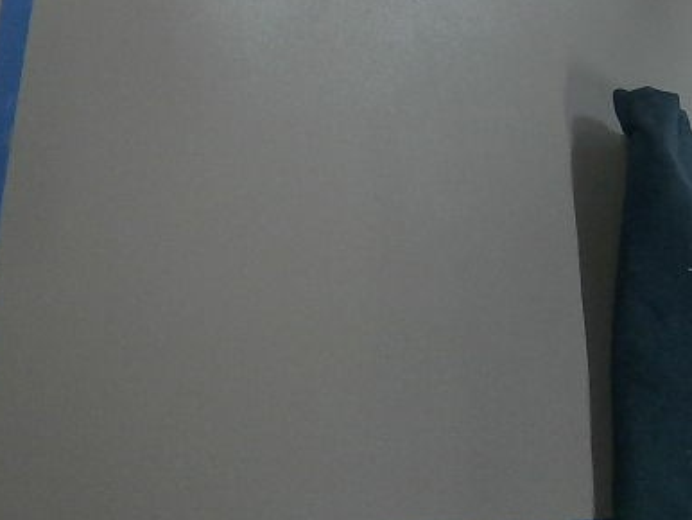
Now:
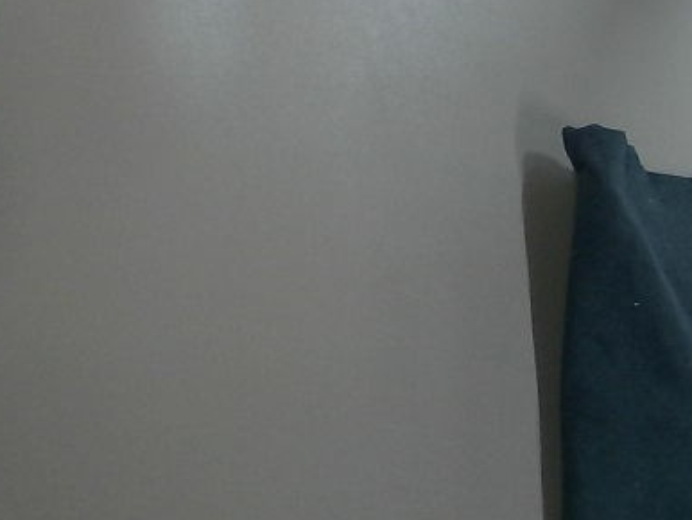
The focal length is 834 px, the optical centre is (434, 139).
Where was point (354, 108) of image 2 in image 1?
[402, 66]
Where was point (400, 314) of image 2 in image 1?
[450, 275]
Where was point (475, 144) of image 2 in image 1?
[524, 105]
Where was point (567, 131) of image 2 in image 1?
[618, 94]
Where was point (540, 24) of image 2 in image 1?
out of view
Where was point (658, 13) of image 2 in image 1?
out of view
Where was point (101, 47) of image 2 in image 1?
out of view
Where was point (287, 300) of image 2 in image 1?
[337, 258]
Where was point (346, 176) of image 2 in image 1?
[395, 135]
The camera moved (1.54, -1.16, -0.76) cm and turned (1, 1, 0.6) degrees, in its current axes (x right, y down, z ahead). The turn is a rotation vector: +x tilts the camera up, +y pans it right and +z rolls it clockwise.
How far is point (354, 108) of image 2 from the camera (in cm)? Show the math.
In image 1: (402, 66)
Lens distortion: small
Corrected for the turn = (402, 66) rotated by (-1, -1, -0.6) degrees = (387, 81)
Parallax in x = 387 - 354 = 33 px
Pixels from centre = 387 - 434 = -47 px
Depth = (focal length * move right - pixels from centre * move ahead) / parallax = (834 * 1.54 - (-47) * (-0.76)) / 33 = (1284.36 - 35.72) / 33 = 1248.64 / 33 = 37.8 cm
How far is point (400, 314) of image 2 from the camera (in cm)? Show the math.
In image 1: (450, 275)
Lens distortion: small
Corrected for the turn = (450, 275) rotated by (-1, -1, -0.6) degrees = (437, 290)
Parallax in x = 437 - 400 = 37 px
Pixels from centre = 437 - 434 = 3 px
Depth = (focal length * move right - pixels from centre * move ahead) / parallax = (834 * 1.54 - 3 * (-0.76)) / 37 = (1284.36 - (-2.28)) / 37 = 1286.64 / 37 = 34.8 cm
